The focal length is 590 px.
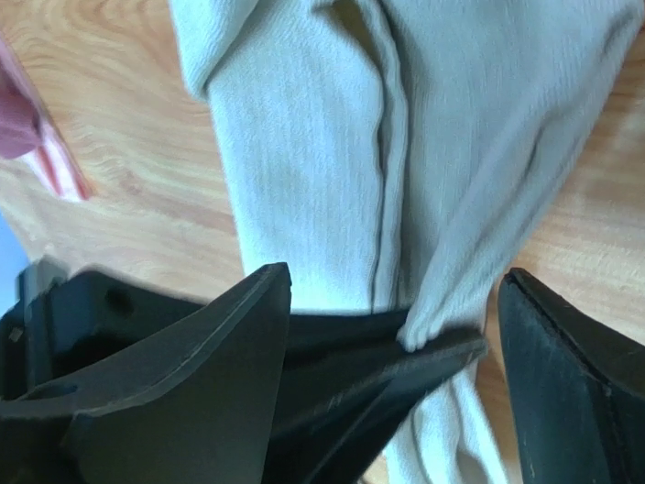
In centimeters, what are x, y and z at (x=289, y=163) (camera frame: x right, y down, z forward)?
(-1.1, -2.8, 20.8)

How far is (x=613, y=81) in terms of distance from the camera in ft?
0.408

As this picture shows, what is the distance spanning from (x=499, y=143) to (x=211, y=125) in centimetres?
15.7

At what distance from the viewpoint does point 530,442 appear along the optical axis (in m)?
0.111

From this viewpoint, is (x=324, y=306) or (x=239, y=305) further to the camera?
(x=324, y=306)

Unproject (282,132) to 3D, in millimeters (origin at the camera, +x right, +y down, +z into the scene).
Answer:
(-13, -38, 204)

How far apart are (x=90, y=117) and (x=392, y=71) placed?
0.847 feet

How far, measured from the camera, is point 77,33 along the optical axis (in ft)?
1.038

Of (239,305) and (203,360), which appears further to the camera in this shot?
(239,305)

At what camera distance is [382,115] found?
179mm

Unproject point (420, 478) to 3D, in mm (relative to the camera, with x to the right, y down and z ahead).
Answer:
(44, 105, 265)

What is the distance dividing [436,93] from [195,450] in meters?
0.115

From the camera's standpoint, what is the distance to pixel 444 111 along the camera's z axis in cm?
16.4

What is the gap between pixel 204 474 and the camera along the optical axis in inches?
3.59

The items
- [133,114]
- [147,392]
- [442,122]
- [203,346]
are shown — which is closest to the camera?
[147,392]

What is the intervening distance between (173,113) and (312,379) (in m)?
0.175

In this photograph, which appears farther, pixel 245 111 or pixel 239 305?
pixel 245 111

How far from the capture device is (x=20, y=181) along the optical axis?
0.574 metres

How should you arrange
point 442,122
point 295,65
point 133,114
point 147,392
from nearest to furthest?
point 147,392 → point 442,122 → point 295,65 → point 133,114

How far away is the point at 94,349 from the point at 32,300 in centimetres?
2.5

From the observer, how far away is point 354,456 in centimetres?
19.4

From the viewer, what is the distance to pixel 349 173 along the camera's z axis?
196mm

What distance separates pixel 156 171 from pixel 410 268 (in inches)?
7.48
